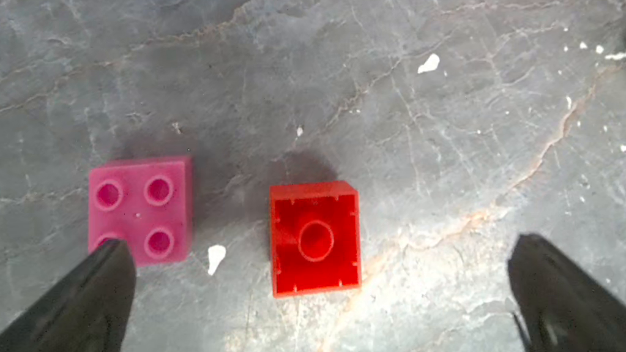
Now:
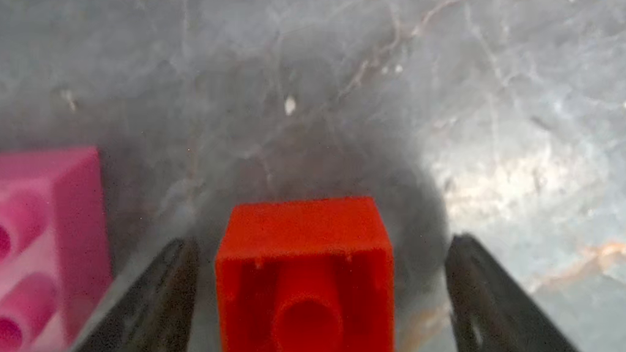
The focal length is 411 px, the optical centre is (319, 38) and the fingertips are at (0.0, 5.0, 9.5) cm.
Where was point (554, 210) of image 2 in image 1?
[445, 192]
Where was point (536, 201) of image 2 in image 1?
[435, 187]
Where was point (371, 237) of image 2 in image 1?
[348, 189]
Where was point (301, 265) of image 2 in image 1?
[312, 203]
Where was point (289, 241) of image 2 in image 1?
[307, 190]
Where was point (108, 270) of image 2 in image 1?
[193, 229]
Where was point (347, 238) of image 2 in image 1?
[336, 189]
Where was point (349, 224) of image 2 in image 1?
[335, 188]
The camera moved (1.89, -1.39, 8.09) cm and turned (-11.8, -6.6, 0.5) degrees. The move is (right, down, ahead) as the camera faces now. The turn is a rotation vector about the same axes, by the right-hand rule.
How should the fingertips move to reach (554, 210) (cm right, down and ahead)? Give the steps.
In image 1: (445, 192)
Lens distortion: small
Corrected for the turn = (445, 192) rotated by (11.8, 6.6, -0.5) degrees = (492, 104)
Parallax in y = 104 - 210 = -106 px
Pixels from centre = 104 - 38 = 66 px
Depth = (focal length * move down - pixels from centre * move ahead) / parallax = (411 * (-1.39) - 66 * 8.09) / (-106) = (-571.29 - 533.94) / (-106) = -1105.23 / (-106) = 10.4 cm
Right of the camera ~ 6.0 cm
Down from the camera ~ 4.1 cm
From the fingertips = (right, down, depth) - fingertips = (6.0, 4.1, 10.4) - (0.0, 5.0, 9.5) = (6.0, -0.9, 0.9) cm
Between the fingers? no
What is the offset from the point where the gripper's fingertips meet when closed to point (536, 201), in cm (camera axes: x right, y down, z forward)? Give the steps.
In image 1: (435, 187)
Lens distortion: small
Corrected for the turn = (435, 187) rotated by (11.8, 6.6, -0.5) degrees = (482, 99)
Parallax in y = 99 - 201 = -102 px
Pixels from centre = 99 - 38 = 61 px
Depth = (focal length * move down - pixels from centre * move ahead) / parallax = (411 * (-1.39) - 61 * 8.09) / (-102) = (-571.29 - 493.49) / (-102) = -1064.78 / (-102) = 10.4 cm
Right of the camera ~ 5.5 cm
Down from the camera ~ 3.9 cm
From the fingertips = (right, down, depth) - fingertips = (5.5, 3.9, 10.4) - (0.0, 5.0, 9.5) = (5.5, -1.1, 0.9) cm
Between the fingers? no
